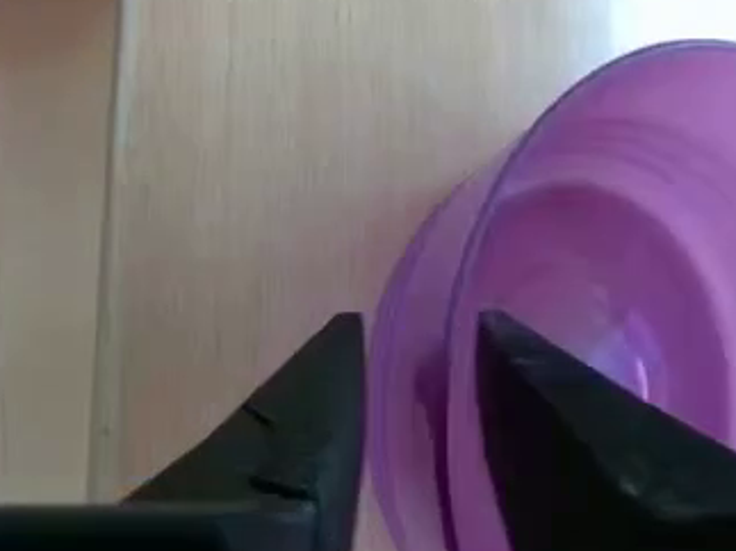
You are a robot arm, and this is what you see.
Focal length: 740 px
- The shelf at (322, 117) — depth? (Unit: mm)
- 128 mm
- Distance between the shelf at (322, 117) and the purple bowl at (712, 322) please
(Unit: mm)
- 84 mm
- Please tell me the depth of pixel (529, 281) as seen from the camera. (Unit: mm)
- 139 mm
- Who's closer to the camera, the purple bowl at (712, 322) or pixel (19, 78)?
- the purple bowl at (712, 322)
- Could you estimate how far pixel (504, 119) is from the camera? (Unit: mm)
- 142 mm
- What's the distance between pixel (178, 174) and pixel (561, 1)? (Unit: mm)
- 89 mm
